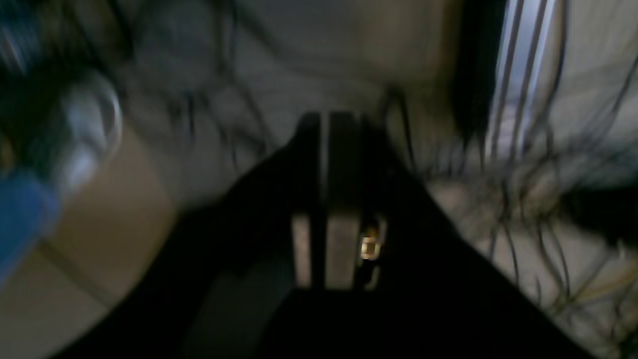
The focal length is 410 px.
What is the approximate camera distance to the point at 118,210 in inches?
33.30

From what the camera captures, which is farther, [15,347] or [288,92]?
[15,347]

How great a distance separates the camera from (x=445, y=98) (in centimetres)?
62.1

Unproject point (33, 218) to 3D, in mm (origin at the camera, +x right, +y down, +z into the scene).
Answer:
(-406, 55, 591)

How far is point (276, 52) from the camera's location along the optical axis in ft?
2.049

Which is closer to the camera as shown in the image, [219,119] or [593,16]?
[593,16]

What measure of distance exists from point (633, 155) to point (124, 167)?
2.870 feet

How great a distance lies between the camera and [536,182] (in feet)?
2.208

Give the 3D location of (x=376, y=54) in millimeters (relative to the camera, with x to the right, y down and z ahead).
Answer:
(86, -187, 602)

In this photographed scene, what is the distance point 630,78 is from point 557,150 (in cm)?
13.9

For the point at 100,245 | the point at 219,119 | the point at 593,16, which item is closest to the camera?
the point at 593,16

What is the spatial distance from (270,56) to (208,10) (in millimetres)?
108

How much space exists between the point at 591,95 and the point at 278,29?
0.470 metres

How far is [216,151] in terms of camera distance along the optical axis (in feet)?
2.442

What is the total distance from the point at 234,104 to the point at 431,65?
1.058ft

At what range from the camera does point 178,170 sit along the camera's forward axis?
0.778 metres

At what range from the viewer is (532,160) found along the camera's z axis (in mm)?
653

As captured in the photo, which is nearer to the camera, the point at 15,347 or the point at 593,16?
the point at 593,16

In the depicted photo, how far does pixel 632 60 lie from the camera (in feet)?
1.790

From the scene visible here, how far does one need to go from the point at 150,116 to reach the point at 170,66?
4.34 inches

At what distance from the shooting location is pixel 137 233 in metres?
0.876

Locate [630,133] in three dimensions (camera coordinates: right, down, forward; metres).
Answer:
(0.473, -0.070, 0.601)

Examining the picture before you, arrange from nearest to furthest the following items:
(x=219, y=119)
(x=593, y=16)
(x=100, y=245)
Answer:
(x=593, y=16) < (x=219, y=119) < (x=100, y=245)
